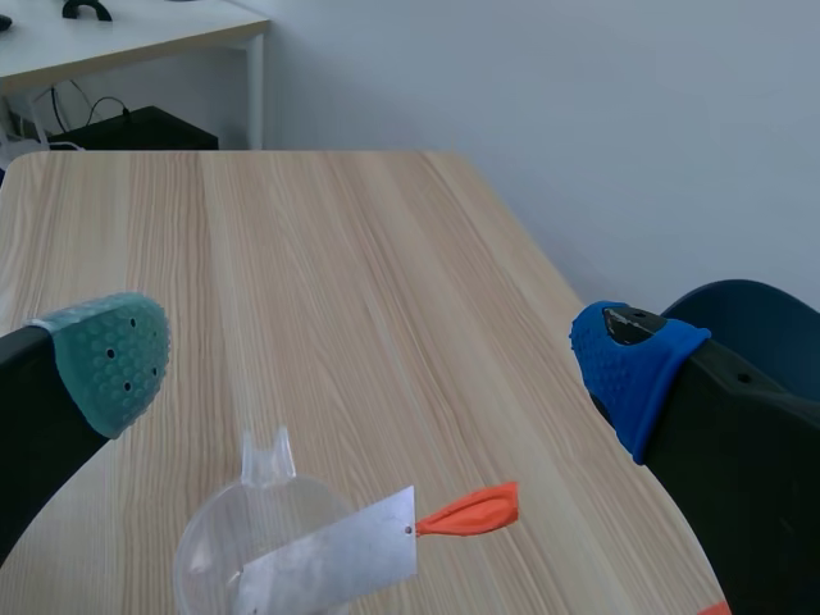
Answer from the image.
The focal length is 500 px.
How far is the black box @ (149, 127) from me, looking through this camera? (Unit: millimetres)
1419

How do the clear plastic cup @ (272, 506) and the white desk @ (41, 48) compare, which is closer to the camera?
clear plastic cup

